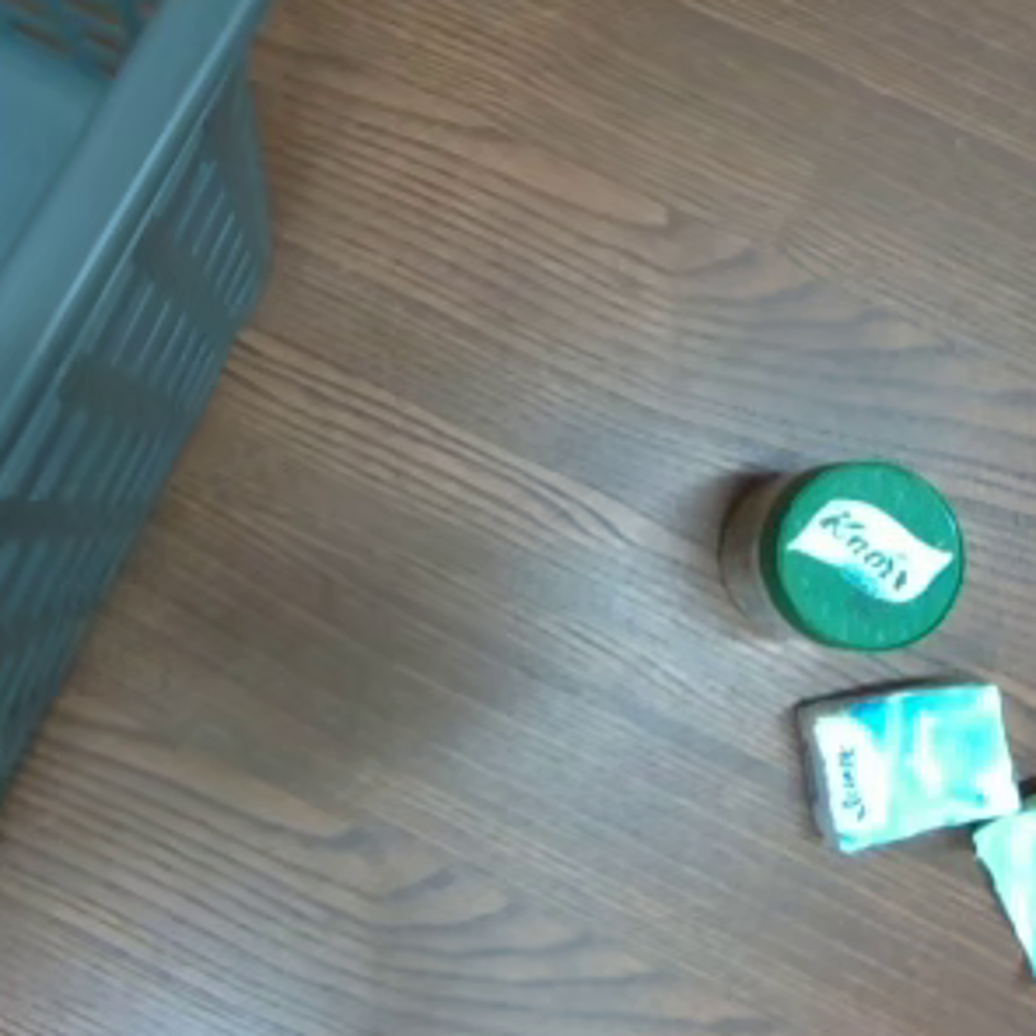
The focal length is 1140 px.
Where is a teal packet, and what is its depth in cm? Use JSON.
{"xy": [908, 761], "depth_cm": 43.5}
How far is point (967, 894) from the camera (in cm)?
45.9
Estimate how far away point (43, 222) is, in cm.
19.4
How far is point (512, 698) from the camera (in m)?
0.460
